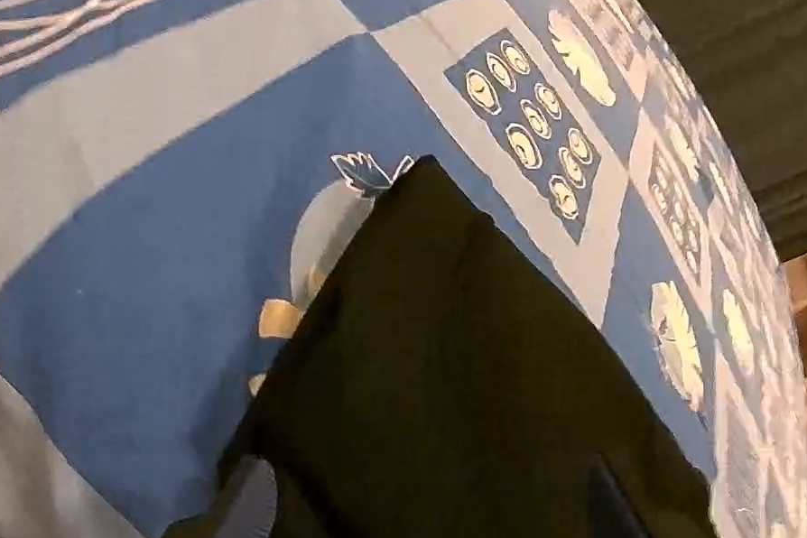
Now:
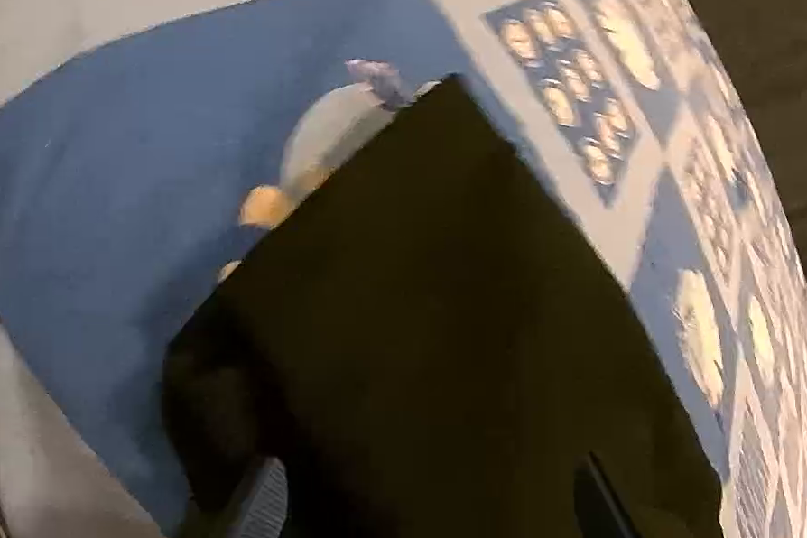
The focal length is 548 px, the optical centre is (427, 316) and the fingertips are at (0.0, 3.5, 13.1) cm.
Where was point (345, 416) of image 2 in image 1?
[372, 501]
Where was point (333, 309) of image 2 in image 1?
[351, 409]
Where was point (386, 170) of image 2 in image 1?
[378, 270]
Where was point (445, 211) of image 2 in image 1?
[432, 299]
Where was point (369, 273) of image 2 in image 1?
[376, 372]
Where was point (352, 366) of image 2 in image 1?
[372, 458]
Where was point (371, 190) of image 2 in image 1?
[367, 292]
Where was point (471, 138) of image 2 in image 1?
[451, 214]
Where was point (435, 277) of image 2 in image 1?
[431, 363]
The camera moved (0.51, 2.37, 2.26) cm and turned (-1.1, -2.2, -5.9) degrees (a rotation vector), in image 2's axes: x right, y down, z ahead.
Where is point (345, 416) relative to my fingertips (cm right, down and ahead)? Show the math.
Match in image 1: (372, 501)
Lens distortion: too large to triangulate
Depth ≈ 13.6 cm
Right of the camera = (x − centre x) × depth ÷ focal length = (345 − 427) × 13.6 ÷ 548 = -2.0 cm
Down from the camera = (y − centre y) × depth ÷ focal length = (416 − 316) × 13.6 ÷ 548 = 2.5 cm
Offset = (right, down, depth) − fingertips = (-2.0, 2.5, 13.6) − (0.0, 3.5, 13.1) = (-2.0, -1.0, 0.5) cm
Is that point where the fingertips would close? maybe
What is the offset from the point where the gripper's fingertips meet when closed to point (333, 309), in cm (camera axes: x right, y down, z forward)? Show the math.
Match in image 1: (351, 409)
Lens distortion: small
Without the rotation = (351, 409) rotated by (1.1, 2.2, 5.9) degrees = (364, 391)
Shift in y = 391 − 309 = 82 px
Pixels from centre = 391 − 316 = 75 px
Depth = (focal length × move down − pixels from centre × move ahead) ÷ shift = (548 × 2.37 − 75 × 2.26) ÷ 82 = (1298.76 − 169.5) ÷ 82 = 1129.26 ÷ 82 = 13.8 cm
Right of the camera = (x − centre x) × depth ÷ focal length = (333 − 427) × 13.8 ÷ 548 = -2.4 cm
Down from the camera = (y − centre y) × depth ÷ focal length = (309 − 316) × 13.8 ÷ 548 = -0.2 cm
Offset = (right, down, depth) − fingertips = (-2.4, -0.2, 13.8) − (0.0, 3.5, 13.1) = (-2.4, -3.7, 0.7) cm
Is that point where the fingertips would close? no
